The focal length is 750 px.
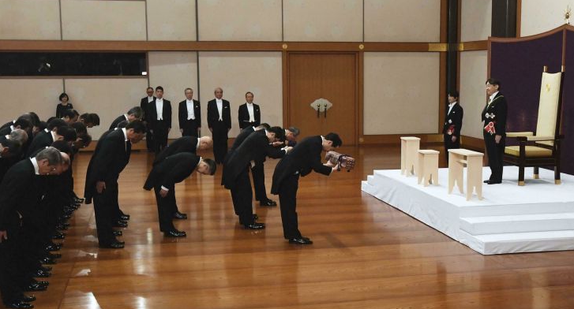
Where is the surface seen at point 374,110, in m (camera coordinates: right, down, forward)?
(2.00, -1.00, 16.96)

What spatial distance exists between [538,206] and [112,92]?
10.7 meters

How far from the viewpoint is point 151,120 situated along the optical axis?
15.0 m

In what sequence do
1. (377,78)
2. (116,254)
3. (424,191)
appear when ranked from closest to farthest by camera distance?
(116,254)
(424,191)
(377,78)

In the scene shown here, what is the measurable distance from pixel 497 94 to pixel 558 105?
32.5 inches

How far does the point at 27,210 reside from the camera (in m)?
5.52

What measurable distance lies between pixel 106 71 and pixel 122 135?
9.19 m

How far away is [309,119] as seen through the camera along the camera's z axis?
1685 cm

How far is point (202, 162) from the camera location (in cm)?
741

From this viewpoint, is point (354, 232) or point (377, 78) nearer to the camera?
point (354, 232)

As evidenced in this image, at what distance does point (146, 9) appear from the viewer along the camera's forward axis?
15686 millimetres

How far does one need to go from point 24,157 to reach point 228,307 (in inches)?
137

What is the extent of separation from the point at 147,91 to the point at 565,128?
28.4 feet

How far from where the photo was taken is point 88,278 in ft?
20.4

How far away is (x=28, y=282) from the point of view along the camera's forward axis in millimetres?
5891

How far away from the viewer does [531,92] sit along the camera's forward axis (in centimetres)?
1082

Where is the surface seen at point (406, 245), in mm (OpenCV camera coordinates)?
(1153, 882, 7142)

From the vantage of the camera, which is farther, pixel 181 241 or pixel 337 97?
pixel 337 97

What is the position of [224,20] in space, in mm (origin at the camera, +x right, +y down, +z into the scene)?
(-1309, -2845, 16014)

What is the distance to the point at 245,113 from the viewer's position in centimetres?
1421

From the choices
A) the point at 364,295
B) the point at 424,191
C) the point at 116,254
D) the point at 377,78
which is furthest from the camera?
the point at 377,78

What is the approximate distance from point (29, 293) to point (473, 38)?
39.8ft

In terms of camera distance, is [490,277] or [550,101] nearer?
[490,277]
